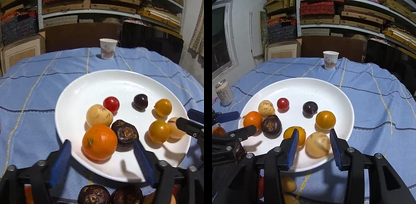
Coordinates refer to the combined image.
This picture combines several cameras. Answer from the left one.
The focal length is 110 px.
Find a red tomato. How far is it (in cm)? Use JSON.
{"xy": [111, 103], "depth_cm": 19.1}
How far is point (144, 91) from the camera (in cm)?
26.0
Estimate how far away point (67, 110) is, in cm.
18.4
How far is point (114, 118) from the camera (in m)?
0.201
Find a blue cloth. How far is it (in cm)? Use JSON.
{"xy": [31, 85], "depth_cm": 27.4}
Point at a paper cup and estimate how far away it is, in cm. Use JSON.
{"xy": [108, 48], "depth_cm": 38.1}
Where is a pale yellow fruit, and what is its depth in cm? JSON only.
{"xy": [99, 116], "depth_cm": 15.5}
